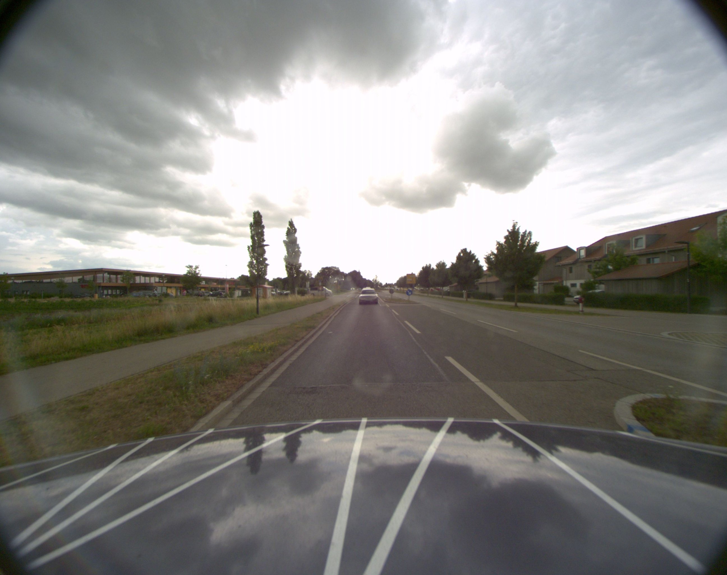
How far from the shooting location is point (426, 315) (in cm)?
1475

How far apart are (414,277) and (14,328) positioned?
6632 centimetres

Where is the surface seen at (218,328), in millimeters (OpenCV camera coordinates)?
(-6198, 1637, 10843)

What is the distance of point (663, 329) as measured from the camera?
10.5 metres

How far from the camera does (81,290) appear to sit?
227ft

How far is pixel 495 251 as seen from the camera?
22.6 metres

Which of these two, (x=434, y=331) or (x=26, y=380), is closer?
(x=26, y=380)

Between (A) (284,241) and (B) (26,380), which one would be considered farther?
(A) (284,241)

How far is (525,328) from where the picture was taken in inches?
391

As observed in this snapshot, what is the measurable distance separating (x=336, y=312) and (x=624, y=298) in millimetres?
20584

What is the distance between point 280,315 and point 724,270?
27.6 meters

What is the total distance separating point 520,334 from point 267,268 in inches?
2016

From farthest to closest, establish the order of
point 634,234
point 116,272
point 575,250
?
point 116,272 → point 575,250 → point 634,234

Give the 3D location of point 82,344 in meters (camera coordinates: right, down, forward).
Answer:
(-7.34, 1.41, 6.63)

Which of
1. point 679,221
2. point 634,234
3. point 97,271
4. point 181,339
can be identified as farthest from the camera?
point 97,271

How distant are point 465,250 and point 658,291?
18.3m

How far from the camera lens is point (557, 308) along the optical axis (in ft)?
74.1

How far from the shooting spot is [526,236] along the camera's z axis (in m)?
21.4

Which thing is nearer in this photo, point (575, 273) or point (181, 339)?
point (181, 339)

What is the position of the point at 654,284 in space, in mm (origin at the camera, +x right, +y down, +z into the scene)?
(20434, -421, 18018)

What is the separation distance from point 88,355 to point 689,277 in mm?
31791

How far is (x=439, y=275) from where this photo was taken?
4480cm

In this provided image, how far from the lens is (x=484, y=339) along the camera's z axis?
7833 mm
